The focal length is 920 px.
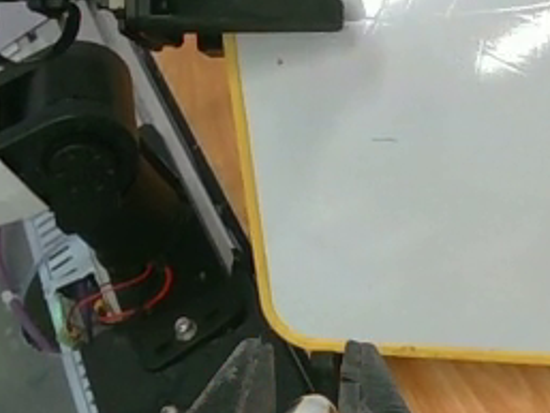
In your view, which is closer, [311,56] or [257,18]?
[257,18]

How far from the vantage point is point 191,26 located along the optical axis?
1.254ft

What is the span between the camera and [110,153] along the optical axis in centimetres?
49.3

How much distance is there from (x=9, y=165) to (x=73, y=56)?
69 millimetres

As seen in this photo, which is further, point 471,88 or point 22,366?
point 22,366

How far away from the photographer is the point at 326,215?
433mm

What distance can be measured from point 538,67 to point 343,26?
0.086 meters

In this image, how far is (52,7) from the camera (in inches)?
16.93

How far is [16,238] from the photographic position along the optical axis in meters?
0.675

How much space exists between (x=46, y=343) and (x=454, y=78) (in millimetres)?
335

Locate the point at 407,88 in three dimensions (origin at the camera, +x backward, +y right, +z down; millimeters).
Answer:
(-406, 60, -52)

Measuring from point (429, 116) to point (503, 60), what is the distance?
41 millimetres

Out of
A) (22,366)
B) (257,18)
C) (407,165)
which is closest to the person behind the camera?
(257,18)

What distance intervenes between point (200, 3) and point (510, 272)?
0.182 m

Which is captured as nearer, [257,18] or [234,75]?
[257,18]

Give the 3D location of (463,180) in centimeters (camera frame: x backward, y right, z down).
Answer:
(-41.0, 8.6, -1.1)

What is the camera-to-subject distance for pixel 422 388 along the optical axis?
0.464 metres

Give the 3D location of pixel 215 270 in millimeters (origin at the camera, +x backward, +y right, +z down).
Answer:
(-561, -35, 39)

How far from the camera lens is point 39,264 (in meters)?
0.646

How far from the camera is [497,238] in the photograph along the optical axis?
413mm

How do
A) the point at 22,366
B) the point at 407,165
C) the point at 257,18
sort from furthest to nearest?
the point at 22,366 → the point at 407,165 → the point at 257,18

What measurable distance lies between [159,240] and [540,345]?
247 millimetres

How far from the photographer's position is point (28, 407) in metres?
0.577
